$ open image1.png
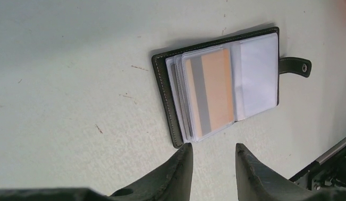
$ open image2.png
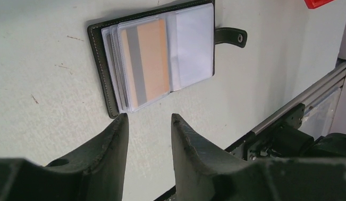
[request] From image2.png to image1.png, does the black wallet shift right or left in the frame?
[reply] right
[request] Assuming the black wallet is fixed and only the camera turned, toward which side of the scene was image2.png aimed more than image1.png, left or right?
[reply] right
